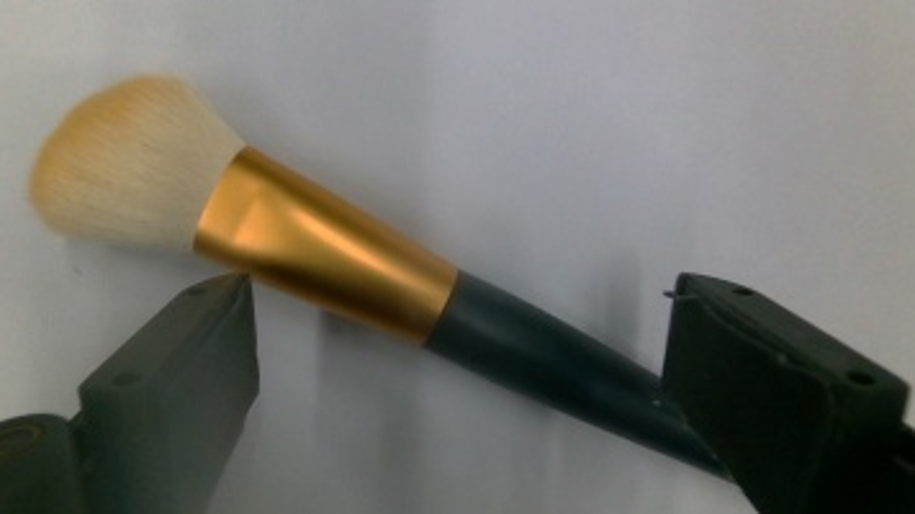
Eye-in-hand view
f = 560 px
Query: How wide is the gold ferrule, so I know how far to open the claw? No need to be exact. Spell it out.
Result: Two centimetres
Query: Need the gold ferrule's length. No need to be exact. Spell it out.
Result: Five centimetres
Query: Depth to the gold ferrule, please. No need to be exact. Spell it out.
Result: Ten centimetres
